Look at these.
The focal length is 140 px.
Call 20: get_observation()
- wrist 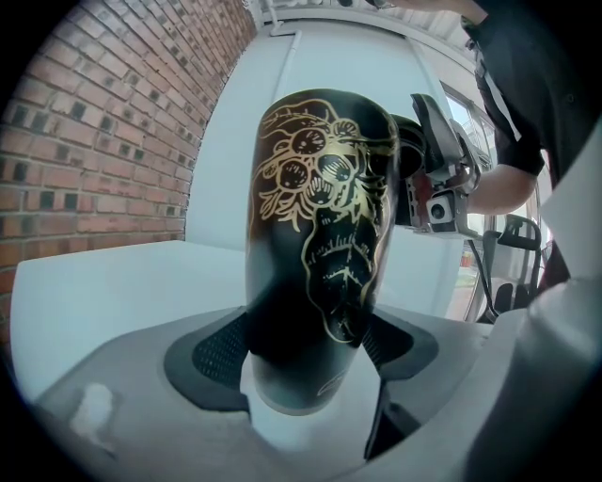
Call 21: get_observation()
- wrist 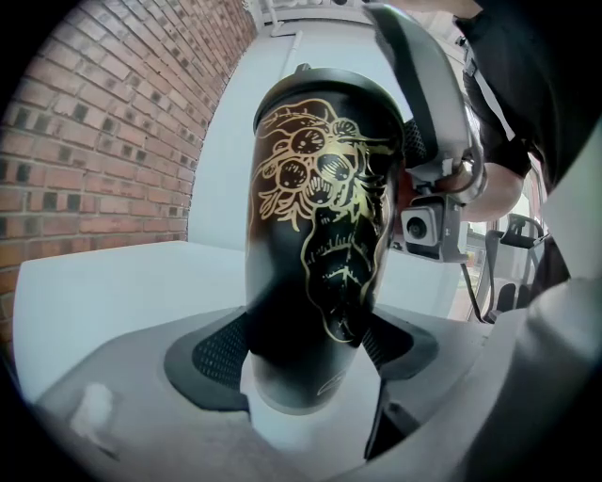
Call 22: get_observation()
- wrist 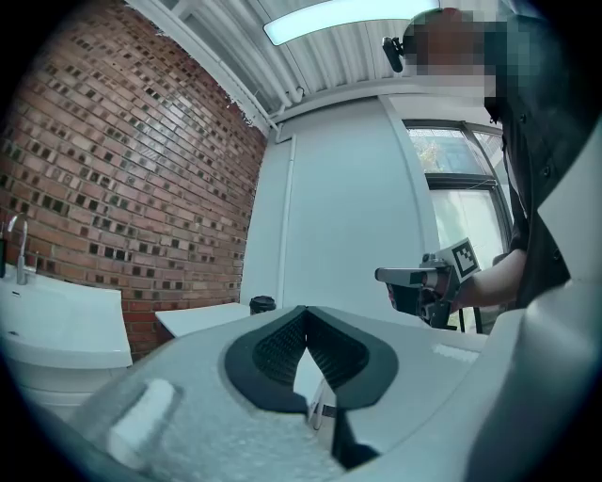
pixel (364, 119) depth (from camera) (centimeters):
102
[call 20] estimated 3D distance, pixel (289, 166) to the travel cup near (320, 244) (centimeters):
4
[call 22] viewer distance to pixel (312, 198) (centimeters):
102
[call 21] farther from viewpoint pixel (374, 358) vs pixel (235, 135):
pixel (235, 135)
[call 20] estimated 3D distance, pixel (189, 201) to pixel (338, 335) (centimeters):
81
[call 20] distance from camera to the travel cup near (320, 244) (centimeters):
7
